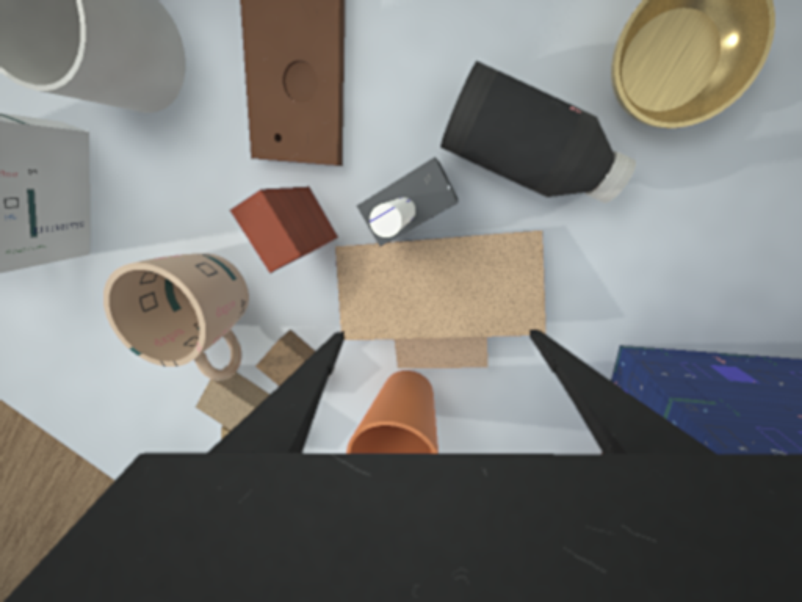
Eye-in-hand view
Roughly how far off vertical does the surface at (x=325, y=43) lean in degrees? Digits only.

90

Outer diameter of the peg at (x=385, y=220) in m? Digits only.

0.016

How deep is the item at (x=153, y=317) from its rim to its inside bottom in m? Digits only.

0.070

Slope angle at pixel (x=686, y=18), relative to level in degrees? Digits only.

0

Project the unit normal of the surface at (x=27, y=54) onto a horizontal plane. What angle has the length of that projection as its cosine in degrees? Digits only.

0

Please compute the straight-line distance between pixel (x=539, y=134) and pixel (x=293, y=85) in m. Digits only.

0.182

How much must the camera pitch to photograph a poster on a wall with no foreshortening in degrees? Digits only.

68

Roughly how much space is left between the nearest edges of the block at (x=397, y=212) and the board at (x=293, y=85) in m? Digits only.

0.037

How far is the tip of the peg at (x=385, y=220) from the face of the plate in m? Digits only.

0.060

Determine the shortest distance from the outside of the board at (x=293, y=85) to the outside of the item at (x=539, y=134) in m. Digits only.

0.080

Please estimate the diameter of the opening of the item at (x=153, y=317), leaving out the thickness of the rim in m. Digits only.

0.079

